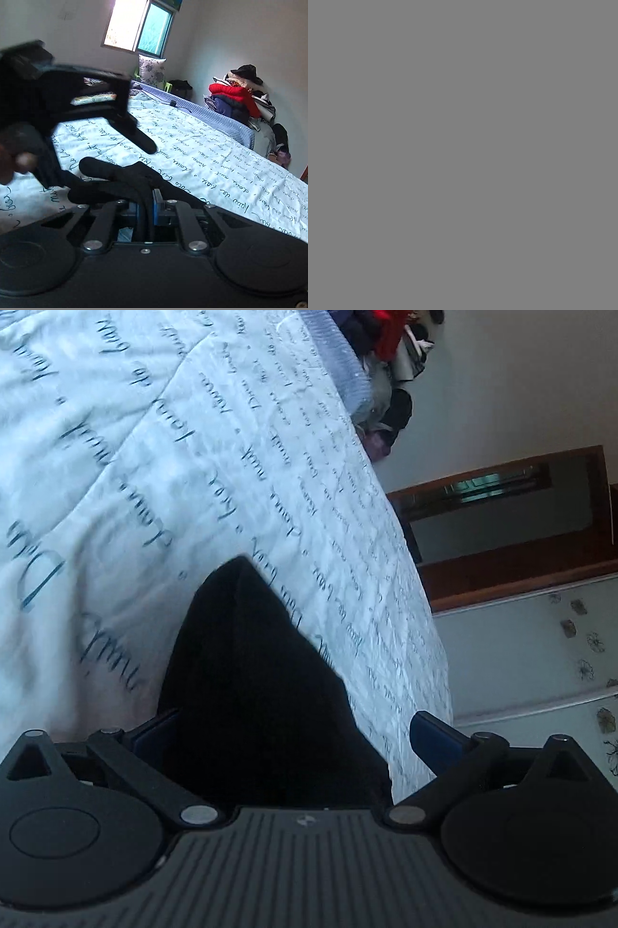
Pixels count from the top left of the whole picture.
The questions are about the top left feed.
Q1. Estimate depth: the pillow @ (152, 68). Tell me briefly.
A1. Looks like 238cm.

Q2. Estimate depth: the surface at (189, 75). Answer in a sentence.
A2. It's about 298cm away.

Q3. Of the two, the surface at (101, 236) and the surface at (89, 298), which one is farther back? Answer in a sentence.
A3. The surface at (101, 236) lies farther out.

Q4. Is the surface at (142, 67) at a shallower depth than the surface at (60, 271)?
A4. no

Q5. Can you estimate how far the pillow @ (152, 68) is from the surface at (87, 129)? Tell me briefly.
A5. 224cm or so.

